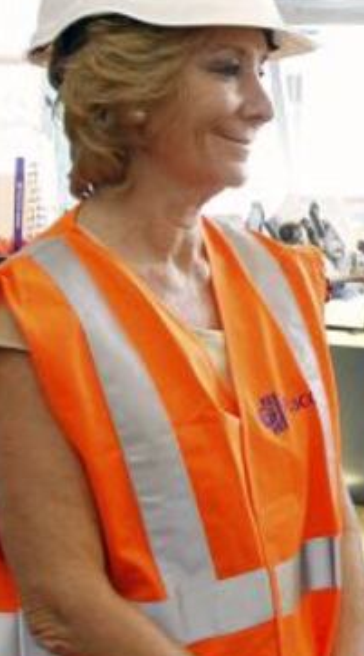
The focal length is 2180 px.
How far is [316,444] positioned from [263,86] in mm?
373

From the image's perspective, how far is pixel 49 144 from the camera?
4.50 meters

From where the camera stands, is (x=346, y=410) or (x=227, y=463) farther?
(x=346, y=410)

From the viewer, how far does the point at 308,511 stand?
2253mm

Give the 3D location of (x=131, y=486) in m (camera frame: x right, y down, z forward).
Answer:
(-0.05, 0.15, 2.07)

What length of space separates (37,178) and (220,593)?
2325mm

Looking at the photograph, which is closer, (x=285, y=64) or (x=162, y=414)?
(x=162, y=414)

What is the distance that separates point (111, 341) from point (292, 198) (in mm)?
7041

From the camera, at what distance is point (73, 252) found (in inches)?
85.2

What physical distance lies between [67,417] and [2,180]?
2242 mm

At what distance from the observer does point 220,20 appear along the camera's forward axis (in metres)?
2.13

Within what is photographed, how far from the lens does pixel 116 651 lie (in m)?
2.03

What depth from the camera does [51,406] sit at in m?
2.05

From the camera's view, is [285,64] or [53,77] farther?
[285,64]

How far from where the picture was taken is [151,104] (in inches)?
85.1

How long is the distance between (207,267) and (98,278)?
0.19 m

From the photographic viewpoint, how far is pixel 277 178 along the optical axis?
934cm

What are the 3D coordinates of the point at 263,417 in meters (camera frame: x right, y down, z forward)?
(0.08, 0.09, 2.17)

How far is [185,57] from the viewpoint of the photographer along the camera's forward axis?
217 centimetres

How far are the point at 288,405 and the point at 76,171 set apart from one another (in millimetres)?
324

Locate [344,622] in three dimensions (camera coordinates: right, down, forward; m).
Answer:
(0.17, 0.31, 2.30)
